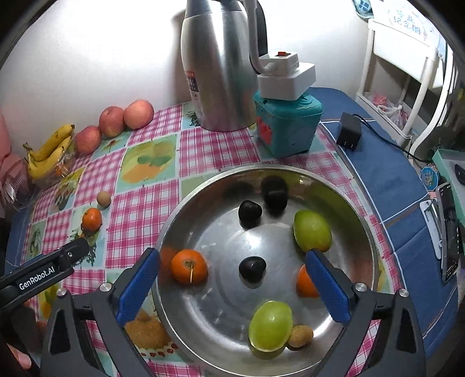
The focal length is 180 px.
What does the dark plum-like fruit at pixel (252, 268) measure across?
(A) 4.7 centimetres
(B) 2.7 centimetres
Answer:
B
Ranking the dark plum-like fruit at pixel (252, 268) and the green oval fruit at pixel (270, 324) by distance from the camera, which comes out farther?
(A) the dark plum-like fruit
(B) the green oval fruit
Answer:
A
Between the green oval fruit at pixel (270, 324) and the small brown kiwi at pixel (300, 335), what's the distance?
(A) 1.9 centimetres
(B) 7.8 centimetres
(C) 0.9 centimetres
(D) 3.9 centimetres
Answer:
D
